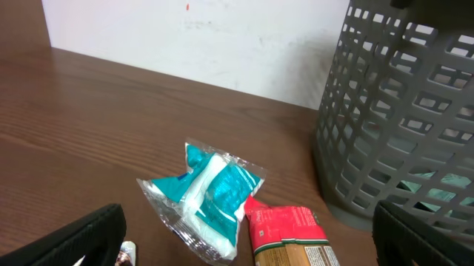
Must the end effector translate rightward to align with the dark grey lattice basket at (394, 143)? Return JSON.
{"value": true}
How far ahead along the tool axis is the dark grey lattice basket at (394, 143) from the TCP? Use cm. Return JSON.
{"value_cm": 13.5}
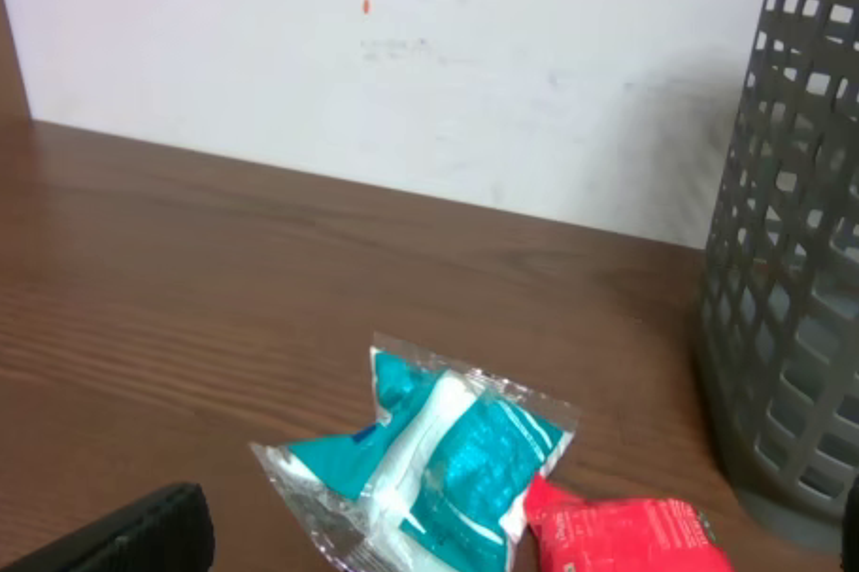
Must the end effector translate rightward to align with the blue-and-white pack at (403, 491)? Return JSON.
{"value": false}
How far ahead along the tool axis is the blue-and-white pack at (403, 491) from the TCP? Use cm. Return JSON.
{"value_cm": 10.3}
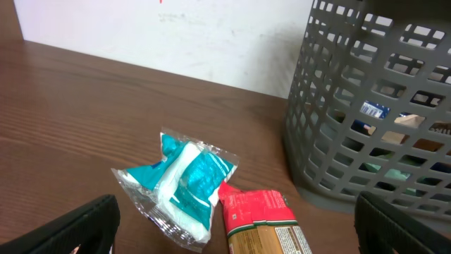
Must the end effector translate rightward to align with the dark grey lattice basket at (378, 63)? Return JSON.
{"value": true}
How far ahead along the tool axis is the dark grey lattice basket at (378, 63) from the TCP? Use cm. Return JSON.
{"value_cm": 12.8}
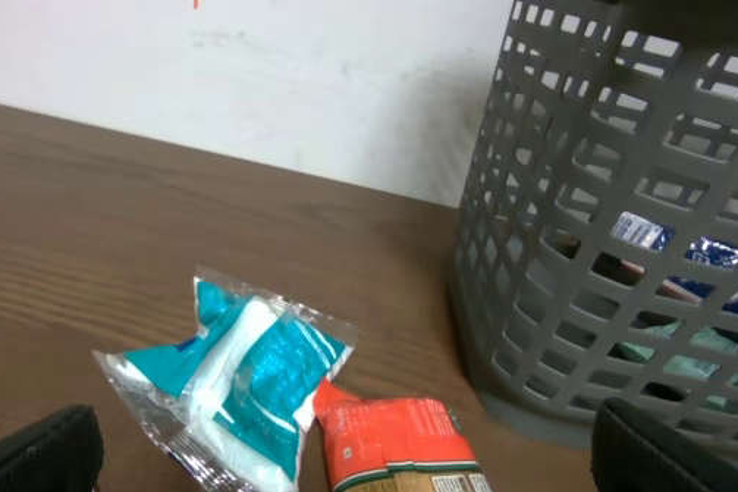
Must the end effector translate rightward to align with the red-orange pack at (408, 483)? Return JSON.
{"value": true}
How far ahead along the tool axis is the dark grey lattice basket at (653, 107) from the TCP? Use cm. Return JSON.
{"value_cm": 12.8}
